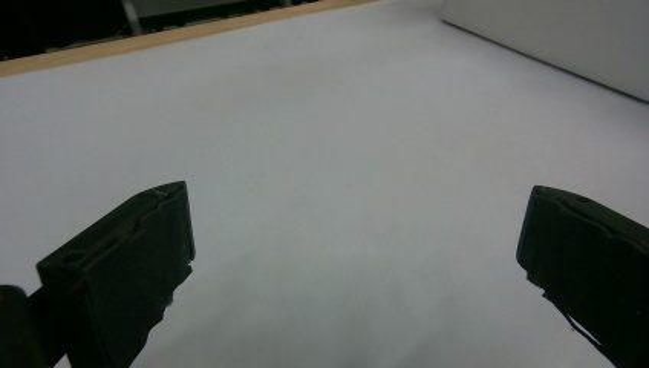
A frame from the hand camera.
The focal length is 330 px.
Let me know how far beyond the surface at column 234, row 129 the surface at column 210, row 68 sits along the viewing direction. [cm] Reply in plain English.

Roughly 7.0cm.

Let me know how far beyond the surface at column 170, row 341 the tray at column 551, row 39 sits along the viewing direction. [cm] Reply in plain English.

Roughly 19.5cm.

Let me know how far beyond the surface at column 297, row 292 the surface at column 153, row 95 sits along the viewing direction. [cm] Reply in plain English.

Roughly 12.3cm.

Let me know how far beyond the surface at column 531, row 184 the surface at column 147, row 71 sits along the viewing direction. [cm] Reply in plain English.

Roughly 9.4cm.

